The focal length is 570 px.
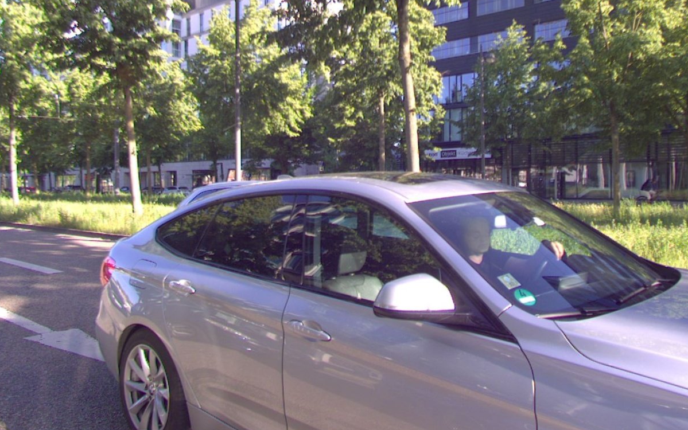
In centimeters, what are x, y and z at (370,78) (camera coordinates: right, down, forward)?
(112, -556, 2366)

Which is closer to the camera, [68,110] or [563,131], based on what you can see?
[563,131]

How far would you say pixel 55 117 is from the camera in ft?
149

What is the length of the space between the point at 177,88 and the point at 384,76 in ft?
45.2

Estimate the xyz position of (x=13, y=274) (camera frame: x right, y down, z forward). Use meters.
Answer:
(-5.44, 0.95, 9.75)

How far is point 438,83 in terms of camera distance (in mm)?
26545

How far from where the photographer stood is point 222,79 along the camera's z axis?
29.5 m

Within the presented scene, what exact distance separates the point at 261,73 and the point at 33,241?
16.0 m

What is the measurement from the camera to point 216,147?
169 ft

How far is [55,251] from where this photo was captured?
1299 centimetres

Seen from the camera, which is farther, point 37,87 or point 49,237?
point 37,87

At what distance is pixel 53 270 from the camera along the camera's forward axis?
10245mm

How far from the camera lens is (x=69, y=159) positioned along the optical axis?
72001mm

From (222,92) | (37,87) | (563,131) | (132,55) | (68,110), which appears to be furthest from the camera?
(68,110)

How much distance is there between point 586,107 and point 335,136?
23.3 metres

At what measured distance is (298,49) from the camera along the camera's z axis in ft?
37.8

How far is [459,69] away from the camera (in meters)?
50.1

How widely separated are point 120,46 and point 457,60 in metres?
39.5

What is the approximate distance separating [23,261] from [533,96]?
27.2m

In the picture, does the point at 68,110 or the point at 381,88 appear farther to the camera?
the point at 68,110

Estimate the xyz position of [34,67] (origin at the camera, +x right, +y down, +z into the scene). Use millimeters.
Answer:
(-12707, -5924, 23648)

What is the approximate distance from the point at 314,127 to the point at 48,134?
24.0 metres

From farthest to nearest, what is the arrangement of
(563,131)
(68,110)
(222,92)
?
(68,110) → (222,92) → (563,131)
